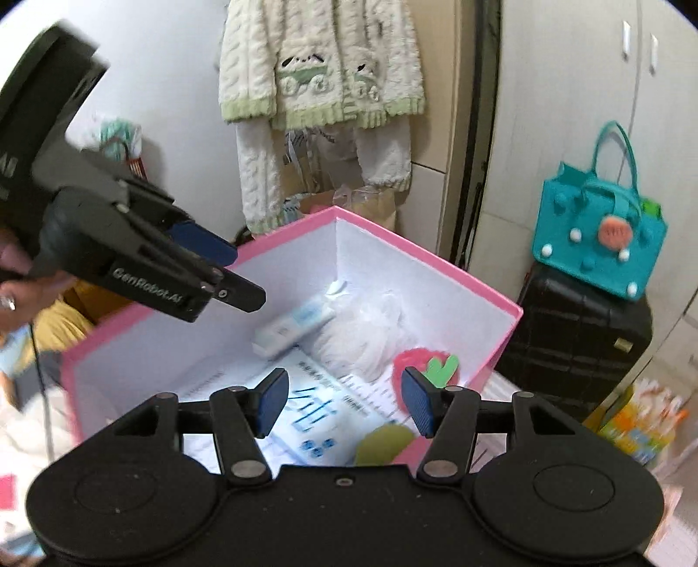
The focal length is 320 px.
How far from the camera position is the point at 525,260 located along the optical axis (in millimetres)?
825

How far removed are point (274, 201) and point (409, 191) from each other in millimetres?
523

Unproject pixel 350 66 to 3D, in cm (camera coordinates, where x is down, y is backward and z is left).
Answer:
(-60.6, -67.5, -1.9)

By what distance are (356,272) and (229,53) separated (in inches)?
24.19

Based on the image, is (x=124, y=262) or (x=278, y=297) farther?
(x=278, y=297)

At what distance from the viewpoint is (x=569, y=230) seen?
1.794 feet

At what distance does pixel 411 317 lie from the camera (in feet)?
0.99

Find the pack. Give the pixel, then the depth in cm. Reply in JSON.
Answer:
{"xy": [292, 325], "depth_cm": 31.6}

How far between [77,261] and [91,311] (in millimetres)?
1014

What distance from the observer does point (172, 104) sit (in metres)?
0.95

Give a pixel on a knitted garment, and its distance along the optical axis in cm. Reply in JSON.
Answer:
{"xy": [323, 65], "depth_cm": 62.4}

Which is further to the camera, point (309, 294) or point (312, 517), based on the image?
point (309, 294)

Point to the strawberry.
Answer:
[419, 362]

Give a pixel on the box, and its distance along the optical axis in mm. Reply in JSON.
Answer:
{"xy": [434, 261], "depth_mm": 250}

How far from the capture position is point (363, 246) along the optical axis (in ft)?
1.02

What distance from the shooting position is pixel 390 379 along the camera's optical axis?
0.955 ft

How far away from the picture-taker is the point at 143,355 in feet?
0.78

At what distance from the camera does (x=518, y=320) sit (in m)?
0.20

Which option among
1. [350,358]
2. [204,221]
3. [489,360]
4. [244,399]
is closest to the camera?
[244,399]

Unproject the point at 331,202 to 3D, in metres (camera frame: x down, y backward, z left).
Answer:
(-0.343, -1.074, 0.038)

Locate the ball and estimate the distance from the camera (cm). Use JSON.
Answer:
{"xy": [384, 442], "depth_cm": 21.7}

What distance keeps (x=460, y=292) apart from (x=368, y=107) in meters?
0.74
